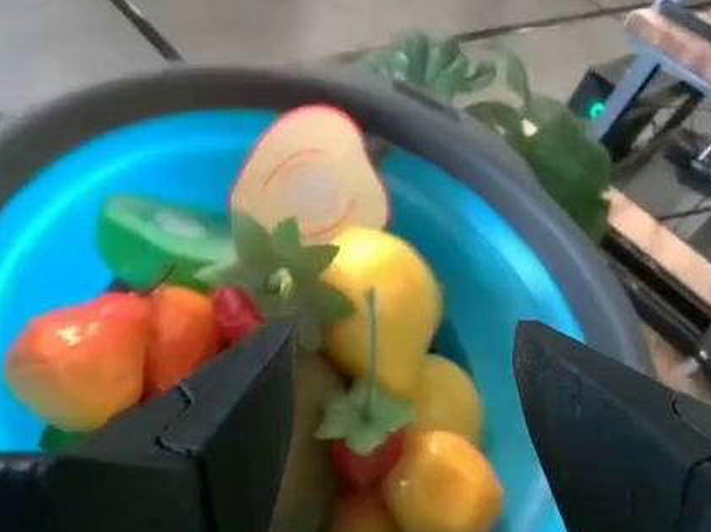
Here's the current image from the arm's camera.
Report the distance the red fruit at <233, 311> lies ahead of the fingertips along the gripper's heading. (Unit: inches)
Roughly 1.5 inches ahead of the tips.
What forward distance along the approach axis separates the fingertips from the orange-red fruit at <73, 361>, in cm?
Something like 1.1 centimetres.
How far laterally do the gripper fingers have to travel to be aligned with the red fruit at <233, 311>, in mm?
43 millimetres to the left, more or less.
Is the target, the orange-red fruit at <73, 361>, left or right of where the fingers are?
Left.
